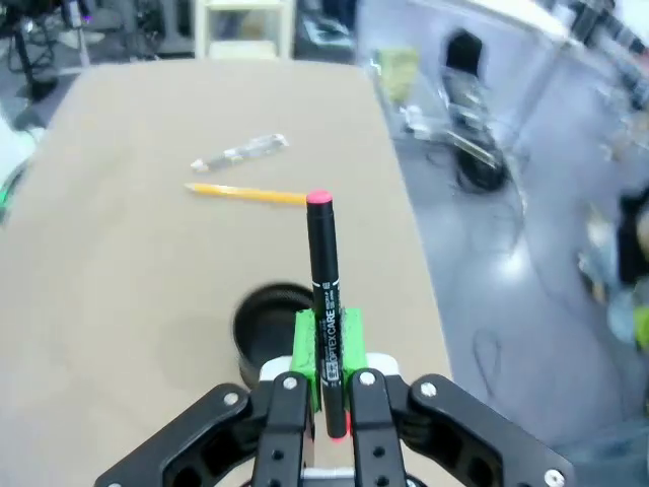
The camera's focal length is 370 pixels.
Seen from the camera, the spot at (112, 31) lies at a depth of one thousand nine hundred thirty-eight millimetres.
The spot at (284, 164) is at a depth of five hundred three millimetres.
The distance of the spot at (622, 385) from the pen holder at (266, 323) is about one thousand nine hundred seventy-five millimetres.
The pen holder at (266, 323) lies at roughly three hundred seventeen millimetres from the camera.
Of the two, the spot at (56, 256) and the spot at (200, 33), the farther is the spot at (200, 33).
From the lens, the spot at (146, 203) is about four hundred thirty-four millimetres away.
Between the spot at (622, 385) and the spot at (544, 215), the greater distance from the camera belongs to the spot at (544, 215).
